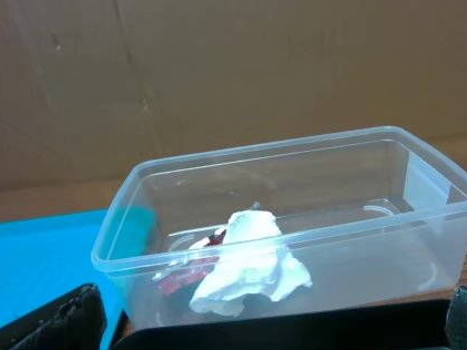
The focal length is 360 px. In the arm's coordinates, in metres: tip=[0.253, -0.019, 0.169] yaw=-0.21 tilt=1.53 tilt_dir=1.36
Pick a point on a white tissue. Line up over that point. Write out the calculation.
White tissue: at (266, 273)
Where the gripper would land: below the picture
Gap right in the picture ~ -0.020 m
Gap up in the picture ~ 0.152 m
Picture right, in the arm's axes = (cos(yaw), sin(yaw)) = (cos(-0.21), sin(-0.21)) = (0.978, -0.208)
Picture up, in the arm's axes = (-sin(yaw), cos(yaw)) = (0.208, 0.978)
Move = gap right * picture right + gap up * picture up = -0.020 * (0.978, -0.208) + 0.152 * (0.208, 0.978) = (0.012, 0.153) m
Goal = tip + move = (0.253, -0.019) + (0.012, 0.153) = (0.265, 0.134) m
Distance to move = sqrt(0.012**2 + 0.153**2) = 0.153 m
Lined up before the move (within 0.02 m)? 0.153 >= 0.02, so no
